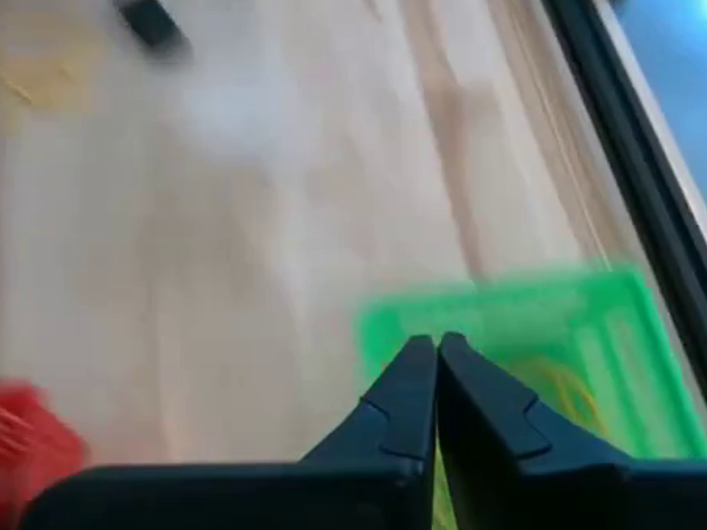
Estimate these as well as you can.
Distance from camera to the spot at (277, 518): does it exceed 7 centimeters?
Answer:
no
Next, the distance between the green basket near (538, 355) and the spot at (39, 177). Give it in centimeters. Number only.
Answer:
26.8
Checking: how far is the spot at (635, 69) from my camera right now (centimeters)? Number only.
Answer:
27.8
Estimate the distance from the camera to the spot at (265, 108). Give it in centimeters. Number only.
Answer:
29.1
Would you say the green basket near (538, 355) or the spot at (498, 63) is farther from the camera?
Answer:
spot at (498, 63)
